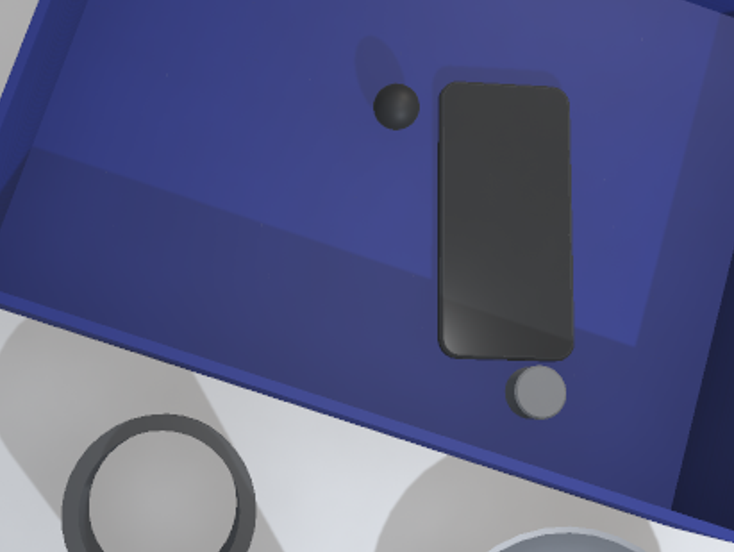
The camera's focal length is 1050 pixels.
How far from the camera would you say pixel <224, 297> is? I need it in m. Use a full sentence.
Pixel <224, 297> has a depth from the camera of 0.559 metres.
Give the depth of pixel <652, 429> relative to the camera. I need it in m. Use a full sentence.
Pixel <652, 429> lies at roughly 0.587 metres from the camera.
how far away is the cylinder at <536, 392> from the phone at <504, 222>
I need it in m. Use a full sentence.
The phone at <504, 222> and the cylinder at <536, 392> sit about 0.094 metres from each other.
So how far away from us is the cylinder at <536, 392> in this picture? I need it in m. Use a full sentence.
From the viewpoint of this photo, the cylinder at <536, 392> is 0.559 metres away.
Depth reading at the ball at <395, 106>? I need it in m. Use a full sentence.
The distance between the lens and the ball at <395, 106> is 0.562 metres.
